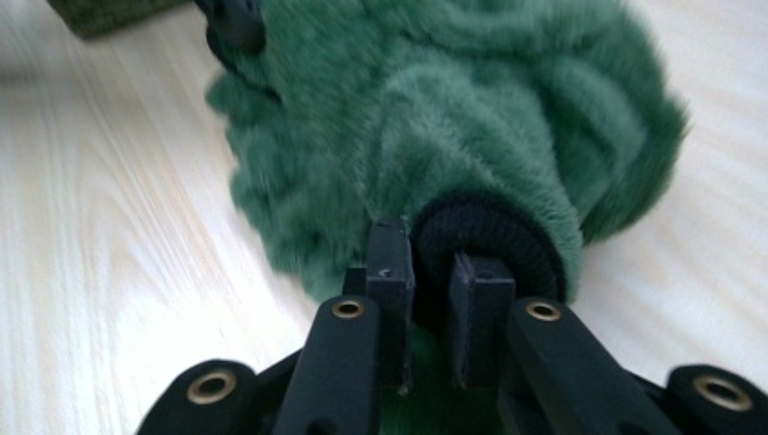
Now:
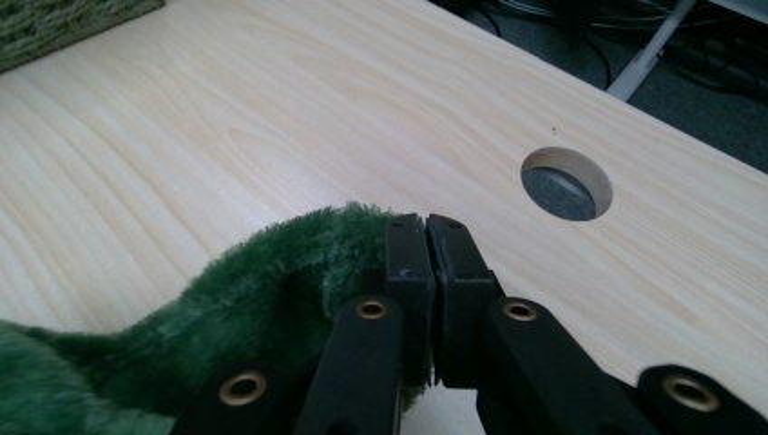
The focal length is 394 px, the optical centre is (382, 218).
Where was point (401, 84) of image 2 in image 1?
out of view
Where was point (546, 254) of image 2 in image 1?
out of view
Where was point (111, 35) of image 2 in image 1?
out of view
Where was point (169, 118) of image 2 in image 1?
out of view
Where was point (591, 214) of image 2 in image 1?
out of view
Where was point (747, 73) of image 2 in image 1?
out of view
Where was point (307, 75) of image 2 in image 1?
out of view
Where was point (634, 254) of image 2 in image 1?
out of view
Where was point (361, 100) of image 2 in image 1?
out of view
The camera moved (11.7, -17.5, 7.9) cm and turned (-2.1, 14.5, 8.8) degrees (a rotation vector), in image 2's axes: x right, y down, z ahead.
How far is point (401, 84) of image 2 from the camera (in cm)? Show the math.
Same point in image 1: out of view, so can't triangulate
Estimated depth ≈ 24.0 cm
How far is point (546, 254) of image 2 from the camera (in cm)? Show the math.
Same point in image 1: out of view, so can't triangulate
Estimated depth ≈ 18.5 cm
